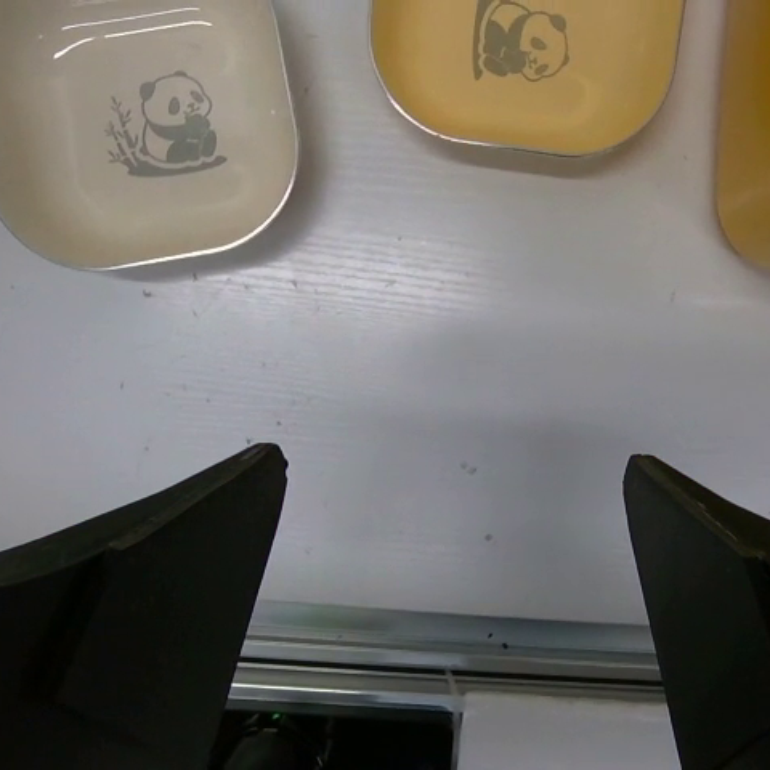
Operator: Looking at the gripper, is the cream plate @ <132, 121> off to its left or its right? Reply in plain English.
Robot: The cream plate @ <132, 121>? left.
Operator: how far forward along the gripper's pointing direction is the cream plate @ <132, 121> relative to the finger tips
Reply in plain English.
Robot: 21.8 centimeters more.
